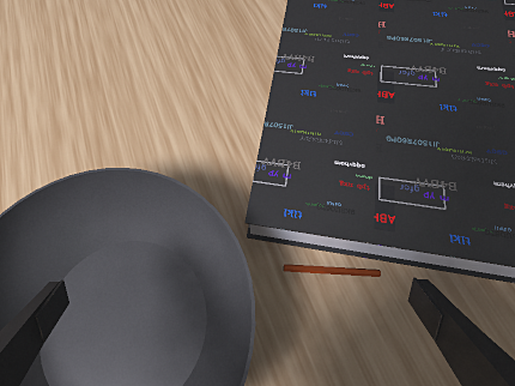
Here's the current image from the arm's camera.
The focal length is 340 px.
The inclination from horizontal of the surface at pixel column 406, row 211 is 0 degrees.
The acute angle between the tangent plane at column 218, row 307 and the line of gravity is 45 degrees.
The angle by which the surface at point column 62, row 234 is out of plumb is 39 degrees.
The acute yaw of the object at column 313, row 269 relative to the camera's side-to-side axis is 3 degrees.
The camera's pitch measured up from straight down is 25 degrees.
